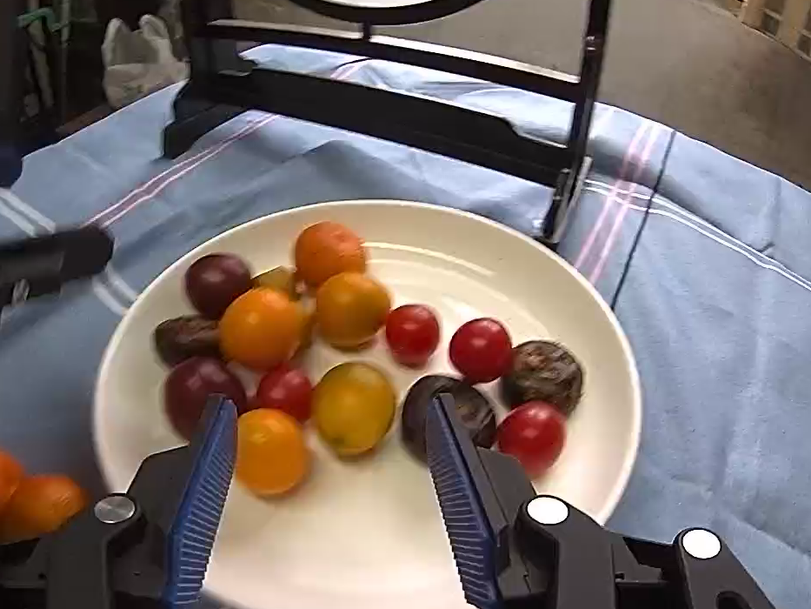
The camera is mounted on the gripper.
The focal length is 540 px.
### Determine whether the red tomato at column 482, row 350 is narrower than 2 centimetres. Write 1 for yes and 0 for no.
0

### Which is nearest the camera out of the white plate at column 352, row 554 and the red tomato at column 482, row 350?
That would be the white plate.

